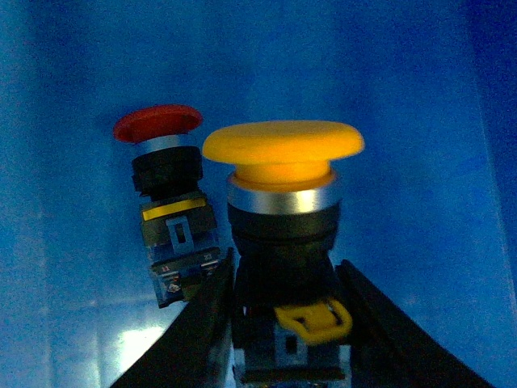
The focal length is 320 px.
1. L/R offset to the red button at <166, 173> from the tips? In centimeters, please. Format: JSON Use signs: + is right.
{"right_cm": -4.8}
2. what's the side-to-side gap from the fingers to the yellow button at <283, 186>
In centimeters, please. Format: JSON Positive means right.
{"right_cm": -0.2}
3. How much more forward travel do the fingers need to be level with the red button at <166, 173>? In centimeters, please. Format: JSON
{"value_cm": 4.9}
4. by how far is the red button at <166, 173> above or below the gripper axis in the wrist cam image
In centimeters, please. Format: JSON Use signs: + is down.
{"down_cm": -1.0}
